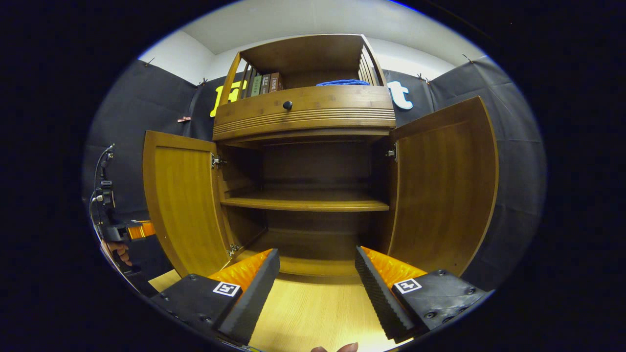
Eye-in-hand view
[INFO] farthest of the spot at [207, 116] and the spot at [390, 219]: spot at [207, 116]
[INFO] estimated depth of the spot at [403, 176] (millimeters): 321
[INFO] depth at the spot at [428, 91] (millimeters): 853
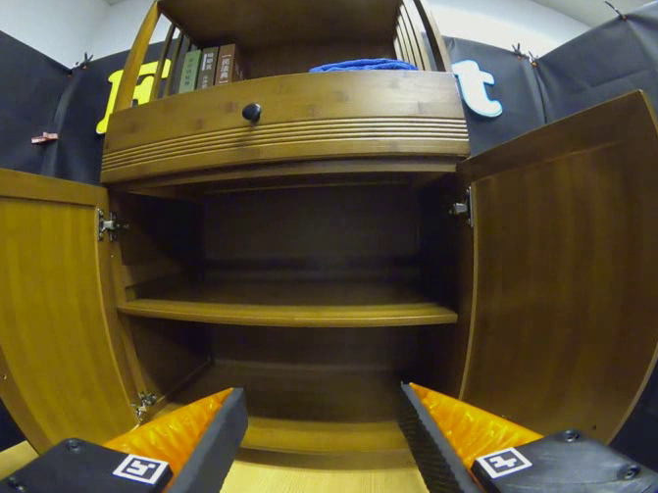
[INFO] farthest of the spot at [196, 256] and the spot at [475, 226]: spot at [196, 256]
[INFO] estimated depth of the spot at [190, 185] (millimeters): 475
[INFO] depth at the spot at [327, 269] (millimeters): 766
